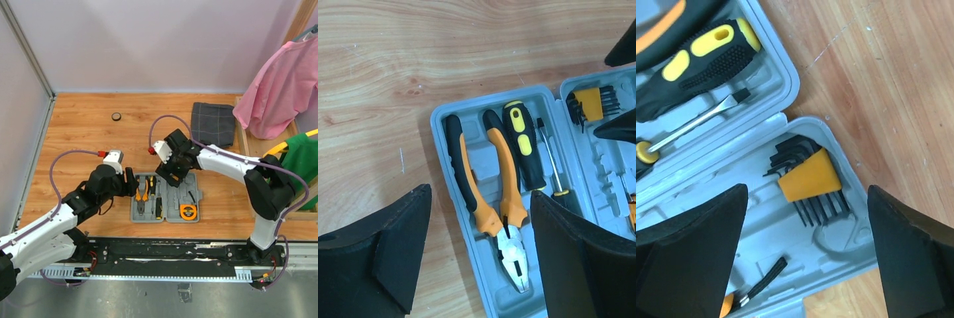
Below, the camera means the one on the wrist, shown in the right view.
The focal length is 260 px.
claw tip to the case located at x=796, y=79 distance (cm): 6.2
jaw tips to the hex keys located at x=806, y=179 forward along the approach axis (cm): 1.4
